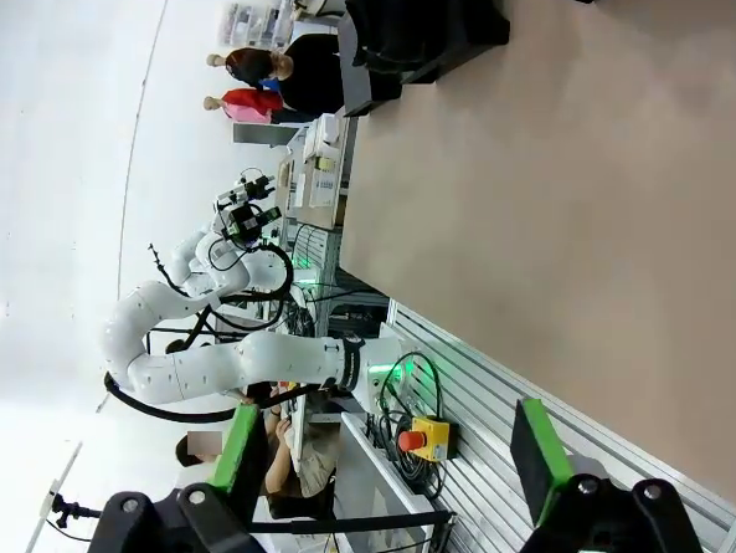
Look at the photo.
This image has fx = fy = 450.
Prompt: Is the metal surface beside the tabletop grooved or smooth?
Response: Grooved

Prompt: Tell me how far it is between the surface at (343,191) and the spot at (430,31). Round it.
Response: Around 1.6 metres, point to point.

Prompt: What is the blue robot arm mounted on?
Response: The robot arm is white, not blue, and it is mounted on a grooved metal surface.

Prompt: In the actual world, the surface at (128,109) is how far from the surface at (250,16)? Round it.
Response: 1.9 metres or so.

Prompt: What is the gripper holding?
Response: Nothing, it's empty.

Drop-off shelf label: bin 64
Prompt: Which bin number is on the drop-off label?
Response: The drop-off label says bin 64.

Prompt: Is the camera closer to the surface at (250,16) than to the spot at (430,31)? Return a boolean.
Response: False

